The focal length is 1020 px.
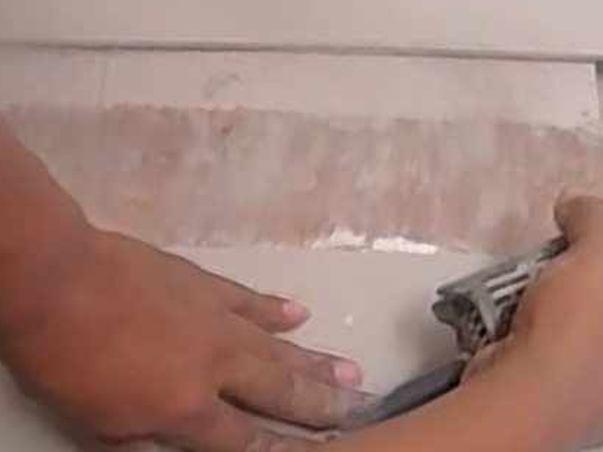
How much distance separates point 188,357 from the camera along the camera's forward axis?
42.4 centimetres

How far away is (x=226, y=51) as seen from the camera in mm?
610

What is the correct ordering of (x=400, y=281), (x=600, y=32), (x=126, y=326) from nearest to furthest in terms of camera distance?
(x=126, y=326), (x=400, y=281), (x=600, y=32)

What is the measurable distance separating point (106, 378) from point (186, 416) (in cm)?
3.7

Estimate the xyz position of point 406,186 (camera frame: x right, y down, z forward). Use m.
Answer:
(0.057, -0.021, 0.549)

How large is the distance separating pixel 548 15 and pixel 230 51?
19.5 centimetres

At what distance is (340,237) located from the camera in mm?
539

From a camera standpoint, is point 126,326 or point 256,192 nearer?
point 126,326

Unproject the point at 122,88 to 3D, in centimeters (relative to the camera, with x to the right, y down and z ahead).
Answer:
(-10.1, -8.0, 60.2)

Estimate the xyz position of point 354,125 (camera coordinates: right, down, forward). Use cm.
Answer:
(3.1, -5.7, 57.6)

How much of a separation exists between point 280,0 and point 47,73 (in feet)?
0.467

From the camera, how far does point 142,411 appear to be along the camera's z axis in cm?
42.2

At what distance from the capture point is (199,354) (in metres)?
0.427

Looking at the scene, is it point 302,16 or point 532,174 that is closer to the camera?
point 532,174

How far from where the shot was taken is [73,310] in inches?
15.94

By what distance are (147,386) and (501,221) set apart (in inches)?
8.41

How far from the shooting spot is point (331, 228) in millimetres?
543

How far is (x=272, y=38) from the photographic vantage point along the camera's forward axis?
0.612 m

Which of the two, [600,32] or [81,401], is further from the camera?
[600,32]

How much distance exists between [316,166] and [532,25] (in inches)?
6.51

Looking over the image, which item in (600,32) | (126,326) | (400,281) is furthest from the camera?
(600,32)

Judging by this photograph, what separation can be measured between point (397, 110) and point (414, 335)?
14.3cm

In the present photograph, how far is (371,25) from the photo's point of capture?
2.022 ft
